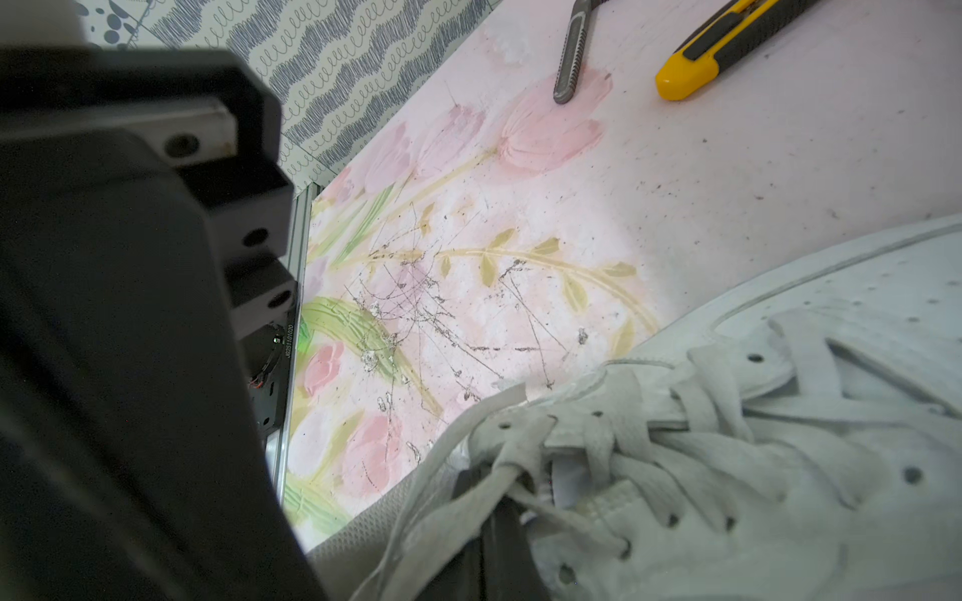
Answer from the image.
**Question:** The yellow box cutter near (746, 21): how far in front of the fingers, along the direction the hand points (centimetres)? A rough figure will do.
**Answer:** Roughly 19 centimetres.

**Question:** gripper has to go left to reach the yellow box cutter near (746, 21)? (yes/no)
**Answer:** No.

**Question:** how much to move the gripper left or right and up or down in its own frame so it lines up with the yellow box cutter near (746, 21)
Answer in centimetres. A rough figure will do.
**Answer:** 16 centimetres right, 13 centimetres up.

